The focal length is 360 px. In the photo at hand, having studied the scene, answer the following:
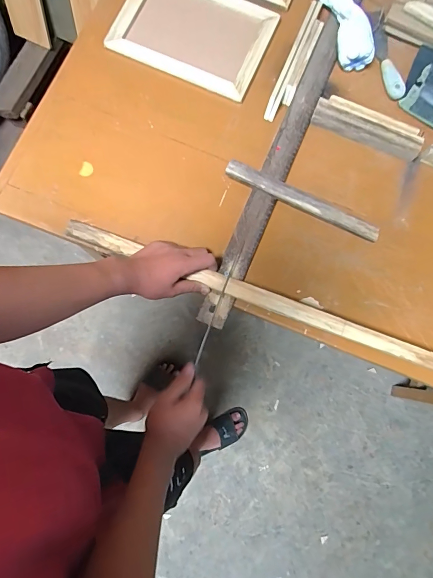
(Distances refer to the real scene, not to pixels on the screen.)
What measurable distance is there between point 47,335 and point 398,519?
1.460 meters

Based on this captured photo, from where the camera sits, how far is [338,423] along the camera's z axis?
134.4cm

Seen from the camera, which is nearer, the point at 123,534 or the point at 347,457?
the point at 123,534

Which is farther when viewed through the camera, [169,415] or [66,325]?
[66,325]

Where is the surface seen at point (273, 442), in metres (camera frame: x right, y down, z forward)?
(0.213, 0.573, 1.335)

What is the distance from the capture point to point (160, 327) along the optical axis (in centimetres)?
141.1

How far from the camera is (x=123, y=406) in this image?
1.142 m

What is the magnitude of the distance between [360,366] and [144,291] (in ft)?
3.608

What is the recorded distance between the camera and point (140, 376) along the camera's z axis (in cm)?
135.3

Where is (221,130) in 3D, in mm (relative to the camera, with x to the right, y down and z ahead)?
(9, -299, 672)

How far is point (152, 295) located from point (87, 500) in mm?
284

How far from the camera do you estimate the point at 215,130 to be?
0.672 metres

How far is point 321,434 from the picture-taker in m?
1.337

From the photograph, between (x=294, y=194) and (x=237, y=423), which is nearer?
(x=294, y=194)

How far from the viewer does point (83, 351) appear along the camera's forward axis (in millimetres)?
1373

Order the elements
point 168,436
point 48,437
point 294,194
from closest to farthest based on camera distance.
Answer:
point 48,437 < point 168,436 < point 294,194

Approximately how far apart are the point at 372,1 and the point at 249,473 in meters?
1.411

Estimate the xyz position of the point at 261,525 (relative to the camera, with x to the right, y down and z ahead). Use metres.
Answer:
(0.164, 0.854, 1.285)

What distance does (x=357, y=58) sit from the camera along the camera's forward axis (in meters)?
0.661

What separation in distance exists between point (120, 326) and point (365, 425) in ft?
3.312

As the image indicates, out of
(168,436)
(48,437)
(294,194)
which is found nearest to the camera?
(48,437)

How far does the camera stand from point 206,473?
130.3 centimetres

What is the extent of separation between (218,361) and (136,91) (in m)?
0.985
